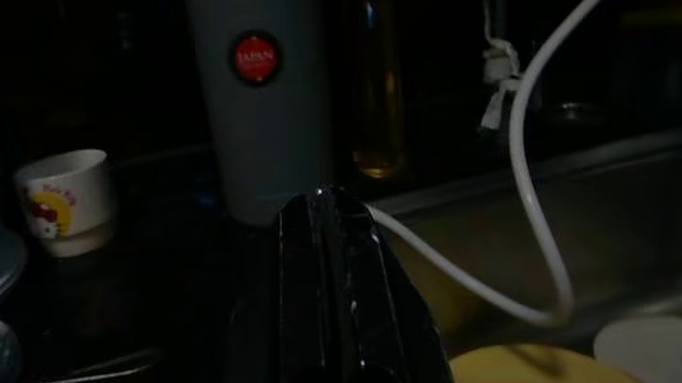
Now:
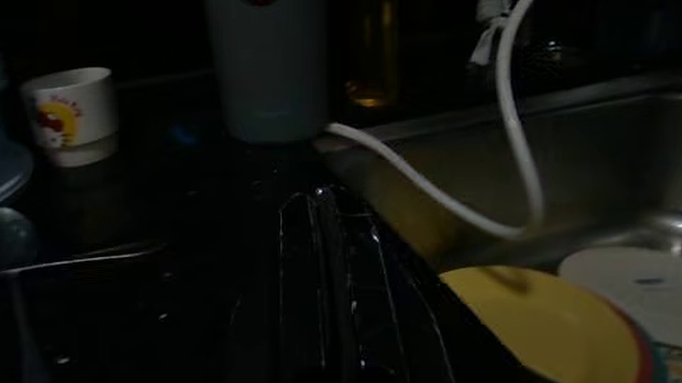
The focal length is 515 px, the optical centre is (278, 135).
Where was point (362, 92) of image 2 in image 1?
[369, 162]
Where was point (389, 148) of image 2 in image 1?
[400, 223]
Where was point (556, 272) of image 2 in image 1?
[591, 353]
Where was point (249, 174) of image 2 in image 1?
[251, 264]
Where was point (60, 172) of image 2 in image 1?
[55, 262]
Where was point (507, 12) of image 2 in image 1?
[517, 74]
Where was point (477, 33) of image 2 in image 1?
[486, 96]
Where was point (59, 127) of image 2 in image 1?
[52, 217]
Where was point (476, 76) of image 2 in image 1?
[488, 141]
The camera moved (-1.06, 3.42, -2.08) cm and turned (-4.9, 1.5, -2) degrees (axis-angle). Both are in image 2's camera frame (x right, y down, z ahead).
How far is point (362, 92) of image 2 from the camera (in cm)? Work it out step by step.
In image 1: (369, 162)
Lens distortion: small
Corrected for the turn = (369, 162) rotated by (4.9, -1.5, 2) degrees = (355, 121)
Parallax in y = 121 - 92 = 29 px
Pixels from centre = 121 - 135 = -14 px
Depth = (focal length * move down - pixels from centre * move ahead) / parallax = (515 * 3.42 - (-14) * (-2.08)) / 29 = (1761.3 - 29.12) / 29 = 1732.18 / 29 = 59.7 cm
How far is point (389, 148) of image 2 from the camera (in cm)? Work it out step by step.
In image 1: (400, 223)
Lens distortion: small
Corrected for the turn = (400, 223) rotated by (4.9, -1.5, 2) degrees = (382, 182)
Parallax in y = 182 - 148 = 34 px
Pixels from centre = 182 - 135 = 47 px
Depth = (focal length * move down - pixels from centre * move ahead) / parallax = (515 * 3.42 - 47 * (-2.08)) / 34 = (1761.3 - (-97.76)) / 34 = 1859.06 / 34 = 54.7 cm
